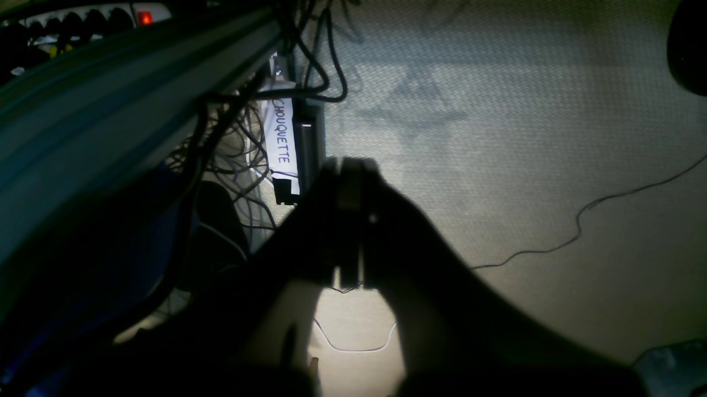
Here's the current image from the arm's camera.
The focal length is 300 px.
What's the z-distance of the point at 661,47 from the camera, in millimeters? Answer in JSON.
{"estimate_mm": 446}
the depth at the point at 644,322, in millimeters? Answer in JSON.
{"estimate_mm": 807}
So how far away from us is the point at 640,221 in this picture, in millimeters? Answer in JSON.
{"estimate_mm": 621}
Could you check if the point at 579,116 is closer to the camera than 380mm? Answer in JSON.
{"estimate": false}
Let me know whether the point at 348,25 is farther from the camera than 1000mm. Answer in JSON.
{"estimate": false}
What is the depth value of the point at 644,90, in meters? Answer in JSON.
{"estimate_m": 0.479}
